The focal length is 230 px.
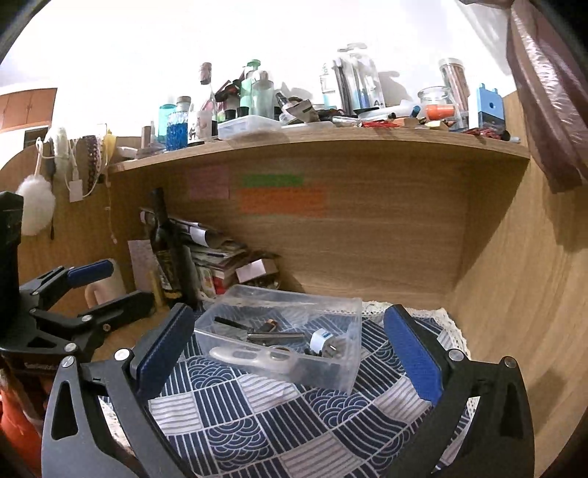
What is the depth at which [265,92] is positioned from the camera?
34.0 centimetres

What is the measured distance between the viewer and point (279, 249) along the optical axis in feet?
1.770

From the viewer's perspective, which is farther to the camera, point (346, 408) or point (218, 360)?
point (218, 360)

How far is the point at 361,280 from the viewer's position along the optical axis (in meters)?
0.492

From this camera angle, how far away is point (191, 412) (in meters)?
0.230

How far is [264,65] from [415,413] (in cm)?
73.0

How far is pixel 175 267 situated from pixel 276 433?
0.369 meters

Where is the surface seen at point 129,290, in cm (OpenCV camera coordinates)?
(-40.5, 12.1, 46.9)

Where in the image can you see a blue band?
(325,340)

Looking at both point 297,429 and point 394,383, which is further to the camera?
point 394,383

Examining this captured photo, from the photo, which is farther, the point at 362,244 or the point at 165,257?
the point at 362,244

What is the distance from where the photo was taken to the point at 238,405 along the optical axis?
254 mm

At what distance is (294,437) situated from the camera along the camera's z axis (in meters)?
0.205

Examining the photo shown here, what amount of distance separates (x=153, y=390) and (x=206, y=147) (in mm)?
299

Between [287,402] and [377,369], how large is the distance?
0.153m

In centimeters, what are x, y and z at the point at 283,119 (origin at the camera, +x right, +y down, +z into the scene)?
(-0.6, -16.2, 26.4)

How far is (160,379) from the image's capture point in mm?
68

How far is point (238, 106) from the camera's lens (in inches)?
16.16
